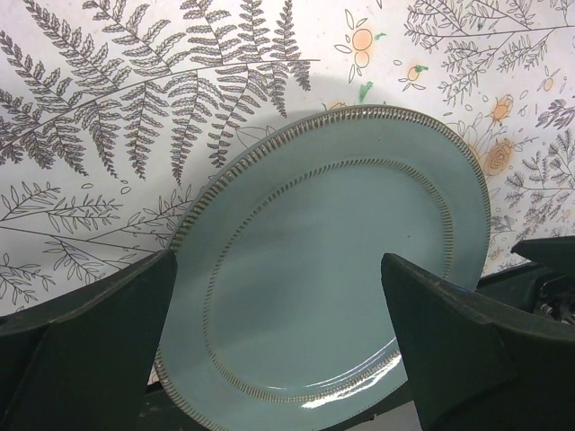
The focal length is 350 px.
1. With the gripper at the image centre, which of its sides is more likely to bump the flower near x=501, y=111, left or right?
Right.
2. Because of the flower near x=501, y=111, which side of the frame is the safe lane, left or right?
Left.
